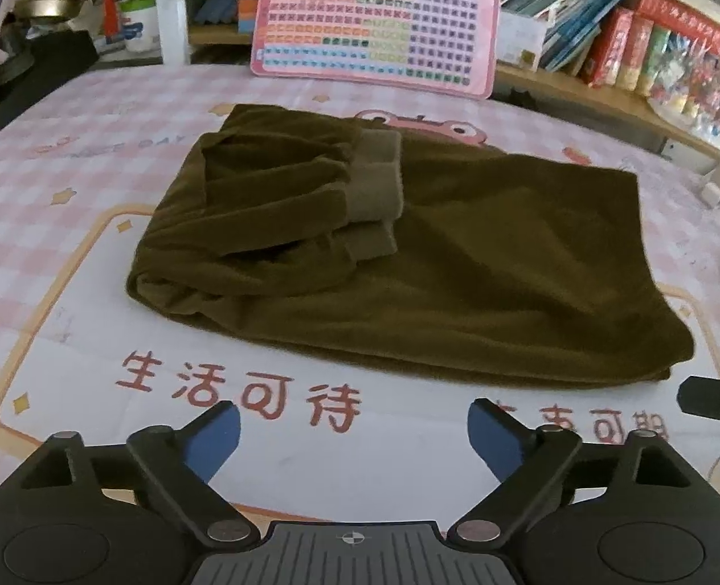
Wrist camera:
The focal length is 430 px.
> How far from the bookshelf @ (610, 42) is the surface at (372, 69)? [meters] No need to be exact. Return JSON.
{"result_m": 0.37}
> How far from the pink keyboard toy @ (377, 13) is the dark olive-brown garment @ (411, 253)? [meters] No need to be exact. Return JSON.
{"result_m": 0.39}
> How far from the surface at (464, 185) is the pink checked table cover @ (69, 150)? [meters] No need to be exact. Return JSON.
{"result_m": 0.41}
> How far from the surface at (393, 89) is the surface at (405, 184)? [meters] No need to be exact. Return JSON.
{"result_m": 0.25}
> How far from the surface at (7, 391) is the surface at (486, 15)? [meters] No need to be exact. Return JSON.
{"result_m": 0.63}
